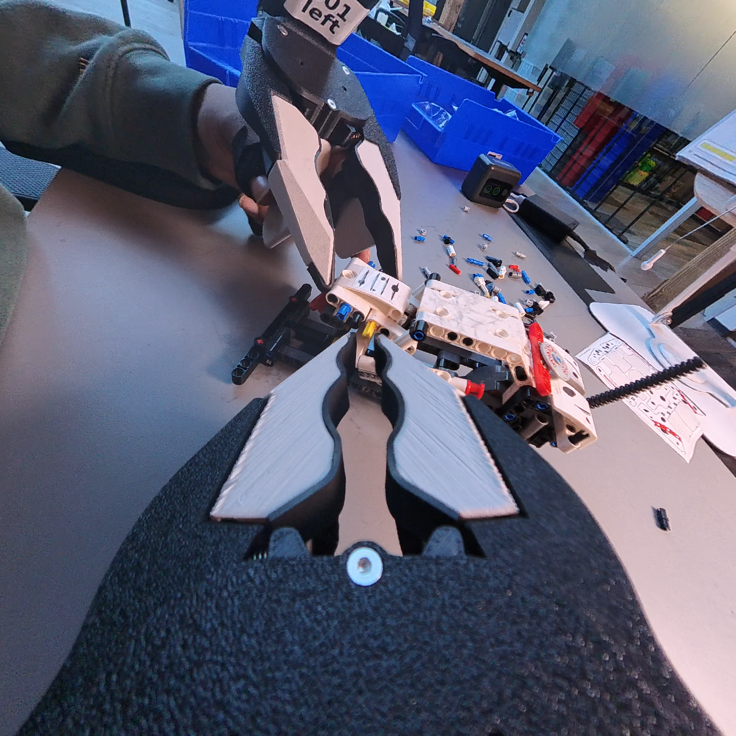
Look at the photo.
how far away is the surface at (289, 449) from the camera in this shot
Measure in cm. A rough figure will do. 8 cm
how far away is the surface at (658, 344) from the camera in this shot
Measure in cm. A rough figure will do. 41 cm
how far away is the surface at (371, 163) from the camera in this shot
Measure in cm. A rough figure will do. 19 cm
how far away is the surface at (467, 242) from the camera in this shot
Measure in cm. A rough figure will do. 42 cm
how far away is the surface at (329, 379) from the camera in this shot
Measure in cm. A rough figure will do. 10 cm
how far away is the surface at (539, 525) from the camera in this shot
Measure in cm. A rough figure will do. 6 cm
